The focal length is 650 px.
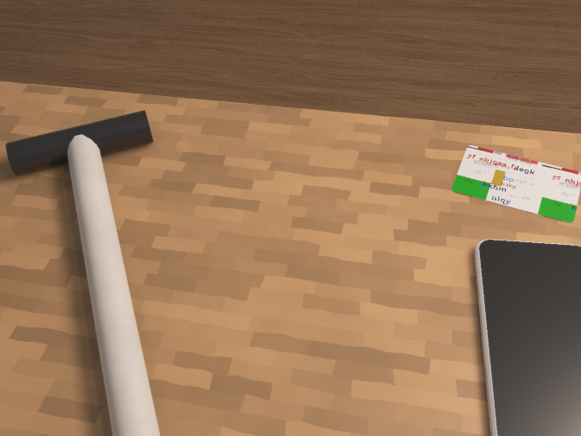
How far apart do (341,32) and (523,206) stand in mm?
1613

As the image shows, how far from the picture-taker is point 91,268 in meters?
0.421

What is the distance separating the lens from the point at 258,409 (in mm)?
379

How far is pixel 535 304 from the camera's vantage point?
16.25 inches

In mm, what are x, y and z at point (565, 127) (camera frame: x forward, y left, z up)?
(1682, -694, 229)

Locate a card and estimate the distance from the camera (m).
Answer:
[519, 183], 0.491 m

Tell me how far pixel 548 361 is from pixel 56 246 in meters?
0.334

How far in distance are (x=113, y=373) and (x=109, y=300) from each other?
50mm

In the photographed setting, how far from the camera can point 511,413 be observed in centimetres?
36.7

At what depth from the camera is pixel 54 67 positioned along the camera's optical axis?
6.300ft

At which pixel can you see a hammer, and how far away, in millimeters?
(102,255), 425 millimeters

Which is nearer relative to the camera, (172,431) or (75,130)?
(172,431)

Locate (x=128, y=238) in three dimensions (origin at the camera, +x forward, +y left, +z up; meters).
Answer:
(0.467, 0.117, -0.015)

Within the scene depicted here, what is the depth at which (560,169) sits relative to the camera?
1.640 feet

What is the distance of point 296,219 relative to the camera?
0.475m

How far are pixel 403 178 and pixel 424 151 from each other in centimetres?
3.5

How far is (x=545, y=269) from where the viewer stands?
16.94 inches

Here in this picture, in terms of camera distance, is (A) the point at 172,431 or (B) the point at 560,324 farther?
(B) the point at 560,324

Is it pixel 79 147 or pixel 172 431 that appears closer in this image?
pixel 172 431
